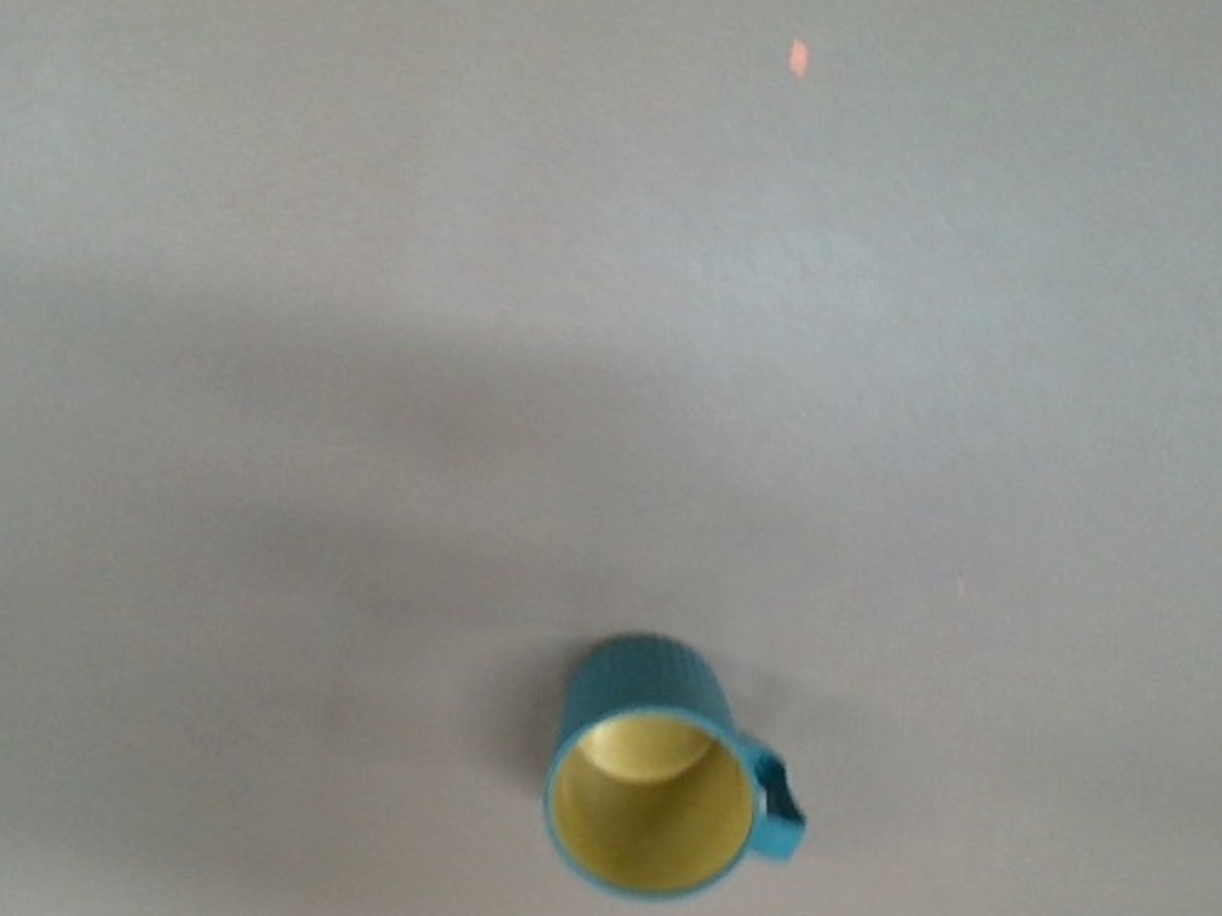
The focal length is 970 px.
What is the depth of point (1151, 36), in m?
0.36
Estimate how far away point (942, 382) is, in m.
0.40
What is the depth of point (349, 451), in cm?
43.1
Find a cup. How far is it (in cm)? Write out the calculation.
Location: (658, 800)
Edges: (602, 643), (702, 890)
Size in pixels = sqrt((702 - 602)^2 + (890 - 643)^2) = 266 px
Real size ≈ 11.5 cm
Depth = focal length * real size / size in pixels = 970 * 11.5 / 266 = 41.9 cm
